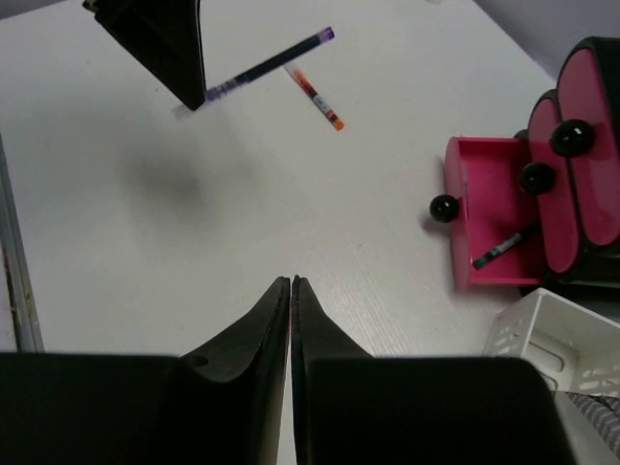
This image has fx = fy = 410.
Prompt: Find the distance between the red-orange pen at (315, 94) and the camera. I need it in inches. Roughly is fine. Spell it out.
Response: Twenty-two inches.

Prompt: farther from camera: pixel (111, 65) or the dark green pen at (508, 243)?
Response: Pixel (111, 65).

Prompt: Tell me if the bottom pink drawer at (487, 230) is beyond 10 inches from the camera. Answer yes or no.
Response: Yes.

